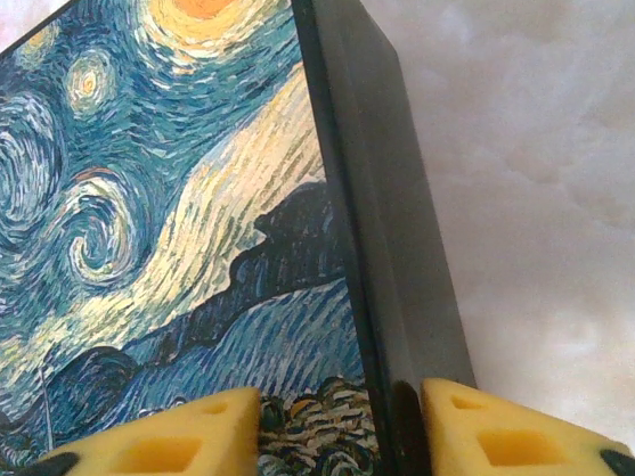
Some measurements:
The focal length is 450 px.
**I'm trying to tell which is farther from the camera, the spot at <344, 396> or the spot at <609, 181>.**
The spot at <609, 181>

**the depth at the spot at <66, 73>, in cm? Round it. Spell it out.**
Thirteen centimetres

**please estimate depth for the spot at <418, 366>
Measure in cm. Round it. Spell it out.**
Ten centimetres

